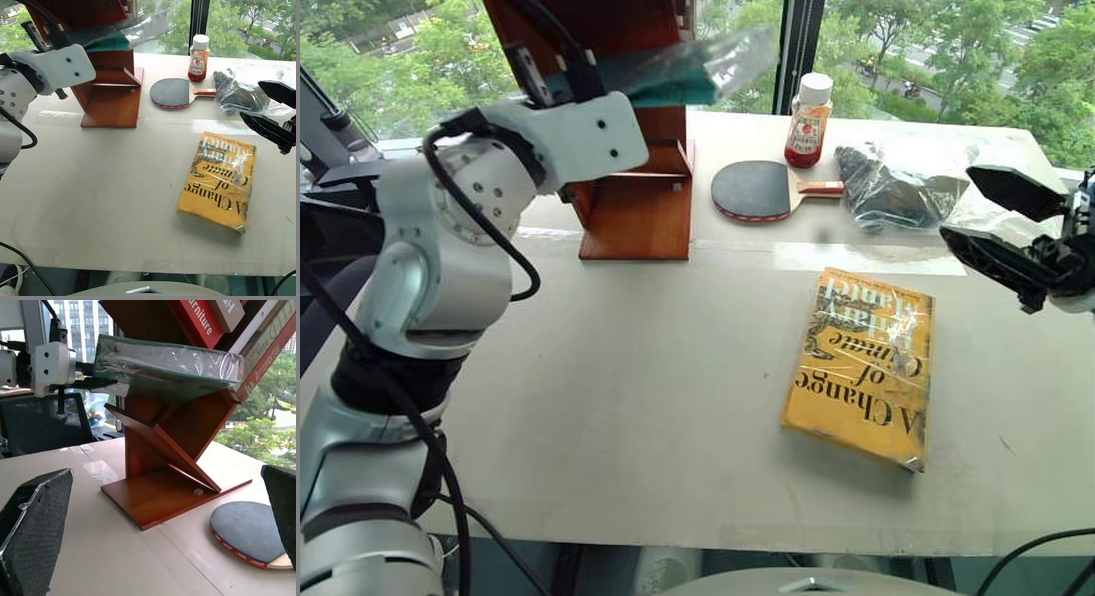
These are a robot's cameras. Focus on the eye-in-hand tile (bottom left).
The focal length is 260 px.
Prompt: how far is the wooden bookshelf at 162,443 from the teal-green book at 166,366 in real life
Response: Just about 190 mm.

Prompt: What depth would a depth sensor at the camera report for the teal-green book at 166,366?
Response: I'd estimate 291 mm.

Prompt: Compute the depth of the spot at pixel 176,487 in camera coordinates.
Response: Somewhere near 549 mm.

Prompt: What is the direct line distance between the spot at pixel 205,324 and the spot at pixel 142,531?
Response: My estimate is 326 mm.

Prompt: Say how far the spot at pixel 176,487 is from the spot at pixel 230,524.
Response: About 147 mm, straight-line.

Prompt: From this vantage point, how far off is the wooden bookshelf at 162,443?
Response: About 462 mm.

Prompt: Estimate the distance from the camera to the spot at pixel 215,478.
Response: It's 592 mm away.

